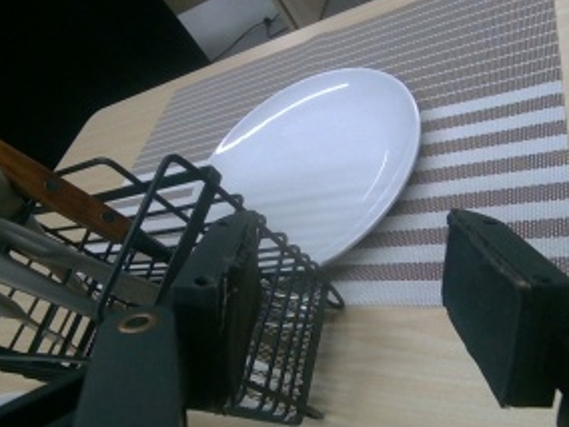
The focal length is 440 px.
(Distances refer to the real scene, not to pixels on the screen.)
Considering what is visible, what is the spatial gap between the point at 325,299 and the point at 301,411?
5.9 centimetres

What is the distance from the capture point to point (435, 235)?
0.249 metres

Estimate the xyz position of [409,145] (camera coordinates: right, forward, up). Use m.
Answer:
(0.082, 0.279, 0.044)

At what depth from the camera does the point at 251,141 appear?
399mm

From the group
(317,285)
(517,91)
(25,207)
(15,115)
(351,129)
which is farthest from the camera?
(15,115)

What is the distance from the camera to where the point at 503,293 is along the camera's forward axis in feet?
0.236

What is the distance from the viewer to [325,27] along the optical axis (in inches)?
18.47

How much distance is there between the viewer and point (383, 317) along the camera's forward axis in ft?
0.785

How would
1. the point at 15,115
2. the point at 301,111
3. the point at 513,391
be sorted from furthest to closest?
the point at 15,115 > the point at 301,111 > the point at 513,391

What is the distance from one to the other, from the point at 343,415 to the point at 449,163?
0.536 feet

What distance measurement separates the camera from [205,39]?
96.34 inches

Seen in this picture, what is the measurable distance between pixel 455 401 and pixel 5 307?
21.1cm

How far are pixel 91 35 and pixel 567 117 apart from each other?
5.020ft

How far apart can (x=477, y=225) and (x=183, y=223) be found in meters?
0.337

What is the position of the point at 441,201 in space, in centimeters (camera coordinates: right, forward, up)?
(9.6, 26.0, 0.7)

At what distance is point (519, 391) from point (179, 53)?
5.318ft

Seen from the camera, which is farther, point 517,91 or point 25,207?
point 517,91

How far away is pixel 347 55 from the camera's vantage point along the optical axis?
41.0 centimetres

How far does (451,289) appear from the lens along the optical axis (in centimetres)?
9.4

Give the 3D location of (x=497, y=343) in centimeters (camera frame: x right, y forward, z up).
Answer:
(3.8, 7.5, -2.3)

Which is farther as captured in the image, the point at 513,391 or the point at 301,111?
the point at 301,111

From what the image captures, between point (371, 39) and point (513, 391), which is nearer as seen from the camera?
point (513, 391)

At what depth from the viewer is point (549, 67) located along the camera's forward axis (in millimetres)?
271
